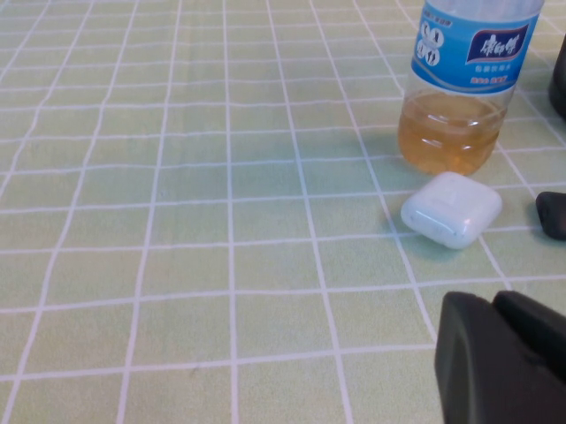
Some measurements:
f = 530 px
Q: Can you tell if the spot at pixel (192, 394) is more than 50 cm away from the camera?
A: No.
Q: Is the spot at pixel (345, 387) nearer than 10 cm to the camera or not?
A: No.
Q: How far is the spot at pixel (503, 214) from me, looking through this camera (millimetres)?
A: Roughly 316 mm.
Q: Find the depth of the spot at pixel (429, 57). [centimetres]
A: Roughly 30.4 cm.
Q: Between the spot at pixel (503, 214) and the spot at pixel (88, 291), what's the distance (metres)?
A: Roughly 0.236 m.
